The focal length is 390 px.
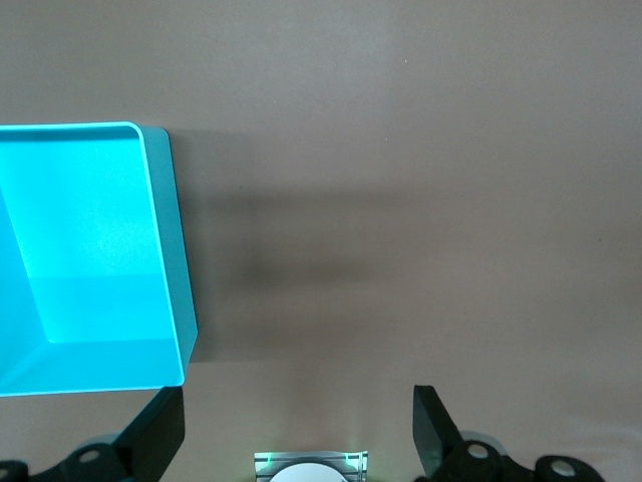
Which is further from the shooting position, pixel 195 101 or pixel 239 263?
pixel 239 263

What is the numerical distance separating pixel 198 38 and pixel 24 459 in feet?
2.398

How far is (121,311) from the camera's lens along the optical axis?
56.6cm

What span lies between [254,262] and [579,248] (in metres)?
0.472

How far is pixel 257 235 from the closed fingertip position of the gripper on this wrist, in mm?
388

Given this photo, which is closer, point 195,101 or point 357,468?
point 195,101

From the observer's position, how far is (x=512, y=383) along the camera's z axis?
64.1 centimetres

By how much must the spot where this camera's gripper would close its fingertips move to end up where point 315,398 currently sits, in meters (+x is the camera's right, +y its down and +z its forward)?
(-0.004, 0.188, 0.471)

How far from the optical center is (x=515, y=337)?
2.005 feet

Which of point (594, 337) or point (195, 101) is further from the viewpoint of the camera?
point (594, 337)

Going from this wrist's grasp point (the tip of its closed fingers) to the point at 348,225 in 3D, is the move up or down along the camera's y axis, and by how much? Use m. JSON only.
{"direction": "up", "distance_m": 0.090}

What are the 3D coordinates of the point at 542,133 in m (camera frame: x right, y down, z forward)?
(0.285, -0.147, 0.505)

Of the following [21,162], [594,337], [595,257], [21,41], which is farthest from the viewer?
[594,337]

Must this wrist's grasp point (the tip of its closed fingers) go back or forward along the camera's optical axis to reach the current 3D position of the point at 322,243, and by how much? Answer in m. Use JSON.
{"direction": "forward", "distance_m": 0.380}

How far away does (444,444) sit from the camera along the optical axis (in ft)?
0.371

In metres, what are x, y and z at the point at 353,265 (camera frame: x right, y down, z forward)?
(0.042, 0.029, 0.557)

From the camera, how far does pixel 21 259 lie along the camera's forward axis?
1.746ft

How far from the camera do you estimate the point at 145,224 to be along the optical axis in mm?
525

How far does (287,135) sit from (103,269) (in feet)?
1.048

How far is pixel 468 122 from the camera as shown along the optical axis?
496 mm

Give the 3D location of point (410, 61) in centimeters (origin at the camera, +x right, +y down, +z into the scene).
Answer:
(10.5, -22.3, 46.9)

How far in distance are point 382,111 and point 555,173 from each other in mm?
253

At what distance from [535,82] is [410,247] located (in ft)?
0.853

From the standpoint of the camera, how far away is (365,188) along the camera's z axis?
1.706ft

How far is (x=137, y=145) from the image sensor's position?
0.490 m

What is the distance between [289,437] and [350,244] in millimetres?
362

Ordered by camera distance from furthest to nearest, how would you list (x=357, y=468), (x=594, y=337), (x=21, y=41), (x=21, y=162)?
(x=357, y=468)
(x=594, y=337)
(x=21, y=162)
(x=21, y=41)
